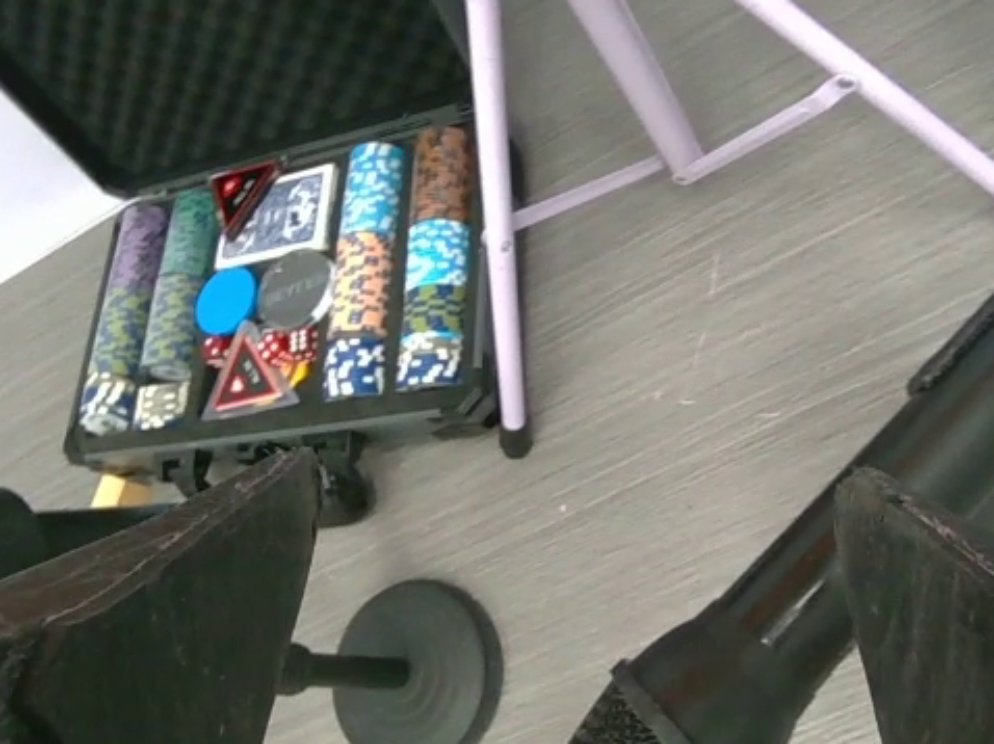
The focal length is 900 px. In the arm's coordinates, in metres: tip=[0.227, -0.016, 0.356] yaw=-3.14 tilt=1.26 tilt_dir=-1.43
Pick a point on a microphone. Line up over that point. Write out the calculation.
Microphone: pixel (685, 730)
Spot straight below the gripper: (735, 566)
Offset right in the picture ≈ -0.009 m
Offset up in the picture ≈ -0.041 m
Picture right, in the arm's axes = (cos(yaw), sin(yaw)) = (cos(-3.14), sin(-3.14)) = (-1.000, -0.002)
Picture up, in the arm's axes = (-sin(yaw), cos(yaw)) = (0.002, -1.000)
Move = offset right × picture right + offset up × picture up = -0.009 × (-1.000, -0.002) + (-0.041) × (0.002, -1.000) = (0.009, 0.041) m
Target = tip + move = (0.227, -0.016) + (0.009, 0.041) = (0.236, 0.025) m
Length of the move = √(0.009² + 0.041²) = 0.042 m
Lined up before the move (within 0.02 m)? 0.042 ≥ 0.02, so no
